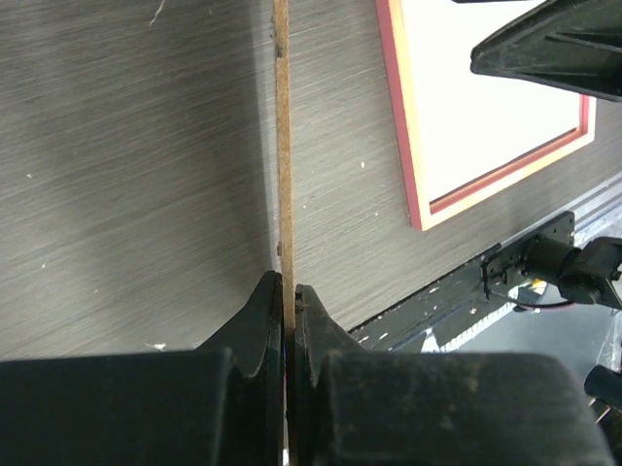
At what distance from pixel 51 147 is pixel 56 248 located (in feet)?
0.264

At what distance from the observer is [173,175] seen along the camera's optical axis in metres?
0.362

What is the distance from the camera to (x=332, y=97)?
416 mm

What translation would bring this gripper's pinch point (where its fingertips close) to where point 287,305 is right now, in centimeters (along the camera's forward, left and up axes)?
(-3.9, 0.1, 0.0)

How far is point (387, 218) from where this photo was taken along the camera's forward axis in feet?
1.622

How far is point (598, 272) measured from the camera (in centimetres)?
52.4

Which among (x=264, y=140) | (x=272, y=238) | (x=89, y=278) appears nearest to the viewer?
(x=89, y=278)

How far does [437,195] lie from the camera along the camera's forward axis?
51.5 cm

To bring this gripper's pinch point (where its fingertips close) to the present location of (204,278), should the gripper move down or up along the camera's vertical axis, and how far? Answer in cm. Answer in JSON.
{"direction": "down", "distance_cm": 2.5}

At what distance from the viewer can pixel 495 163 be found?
55.0 cm

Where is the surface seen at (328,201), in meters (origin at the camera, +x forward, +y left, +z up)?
(0.447, -0.018, 0.033)

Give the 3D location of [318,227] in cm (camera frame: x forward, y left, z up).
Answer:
(44.9, -0.8, 0.6)

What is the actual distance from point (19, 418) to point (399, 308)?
1.770 feet

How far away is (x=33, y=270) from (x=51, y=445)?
14.31 inches

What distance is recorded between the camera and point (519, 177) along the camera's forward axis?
55.8cm

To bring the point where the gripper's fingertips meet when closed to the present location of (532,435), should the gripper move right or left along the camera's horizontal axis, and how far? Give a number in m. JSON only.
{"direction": "right", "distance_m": 0.022}

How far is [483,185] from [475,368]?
21.53 inches

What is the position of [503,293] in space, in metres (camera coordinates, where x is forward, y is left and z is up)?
(0.633, -0.290, -0.091)

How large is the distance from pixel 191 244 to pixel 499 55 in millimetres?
288

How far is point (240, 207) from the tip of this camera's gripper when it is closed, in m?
0.262

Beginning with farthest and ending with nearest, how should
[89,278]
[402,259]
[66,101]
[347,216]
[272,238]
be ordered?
[402,259], [347,216], [272,238], [89,278], [66,101]

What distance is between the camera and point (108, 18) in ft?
1.012

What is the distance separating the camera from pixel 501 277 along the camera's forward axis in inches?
24.35

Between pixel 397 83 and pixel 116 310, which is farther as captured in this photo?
pixel 397 83

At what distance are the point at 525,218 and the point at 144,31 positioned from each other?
55.7cm

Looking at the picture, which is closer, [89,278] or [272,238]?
[89,278]

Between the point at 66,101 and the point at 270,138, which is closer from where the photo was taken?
the point at 66,101
